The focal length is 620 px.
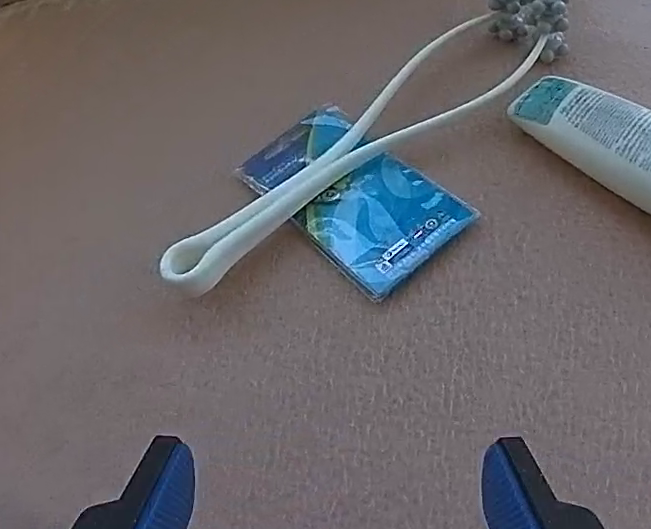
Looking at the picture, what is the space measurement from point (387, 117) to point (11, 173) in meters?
0.249

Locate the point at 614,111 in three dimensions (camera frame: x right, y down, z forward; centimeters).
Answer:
(12.6, -6.8, 24.4)

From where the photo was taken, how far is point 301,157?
0.298 m

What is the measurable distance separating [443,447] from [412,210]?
0.341 ft

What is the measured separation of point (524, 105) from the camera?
0.883ft

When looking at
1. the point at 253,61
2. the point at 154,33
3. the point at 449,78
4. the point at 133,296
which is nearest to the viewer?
the point at 133,296

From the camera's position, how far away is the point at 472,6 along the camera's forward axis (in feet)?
1.128

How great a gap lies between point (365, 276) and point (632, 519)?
14.1 centimetres

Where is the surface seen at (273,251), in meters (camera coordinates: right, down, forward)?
(-0.024, -0.006, 0.279)

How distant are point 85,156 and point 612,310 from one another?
30.4 cm

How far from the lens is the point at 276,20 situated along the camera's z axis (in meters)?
0.386

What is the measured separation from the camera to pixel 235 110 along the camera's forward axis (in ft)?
1.124

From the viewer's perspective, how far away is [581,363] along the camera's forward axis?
216mm

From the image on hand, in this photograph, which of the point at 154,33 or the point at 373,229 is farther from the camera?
the point at 154,33

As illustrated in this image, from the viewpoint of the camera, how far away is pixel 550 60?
30.0 cm

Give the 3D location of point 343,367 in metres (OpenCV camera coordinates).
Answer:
(0.007, 0.040, 0.240)

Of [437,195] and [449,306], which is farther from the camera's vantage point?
[437,195]

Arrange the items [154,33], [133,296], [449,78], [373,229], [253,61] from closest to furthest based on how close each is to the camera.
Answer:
[373,229] < [133,296] < [449,78] < [253,61] < [154,33]

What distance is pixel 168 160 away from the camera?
33.3 centimetres

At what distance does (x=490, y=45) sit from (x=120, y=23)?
28.9cm

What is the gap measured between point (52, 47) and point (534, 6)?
14.98 inches

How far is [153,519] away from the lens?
9.0 cm

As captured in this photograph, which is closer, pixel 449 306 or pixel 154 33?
pixel 449 306
